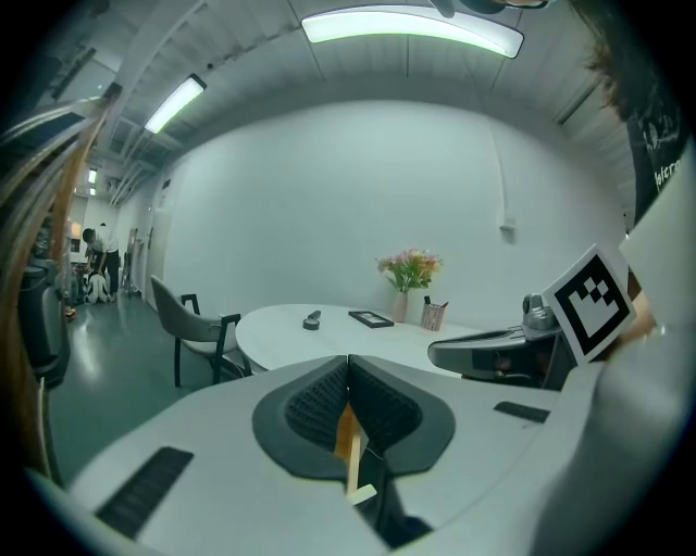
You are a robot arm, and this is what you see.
Operator: Please tell me the depth of the point at (469, 268) as seen from the camera. Roughly is fine.
Robot: 751 mm
Operator: Give me the depth of the point at (336, 294). Roughly is fine.
Robot: 902 mm
Operator: How far away from the viewer does the point at (236, 332) sit? Roughly is fine.
Robot: 349 mm
Operator: Quick one: depth of the point at (340, 185)? Roughly is fine.
Robot: 903 mm
Operator: Does the point at (264, 147) sit beyond the 430 mm mark from the camera? Answer yes or no.
Robot: yes
Operator: Quick one: depth of the point at (455, 146)? Roughly is fine.
Robot: 749 mm
Operator: How far away does the point at (488, 261) sit from the point where this was shot? Roughly is fine.
Robot: 725 mm
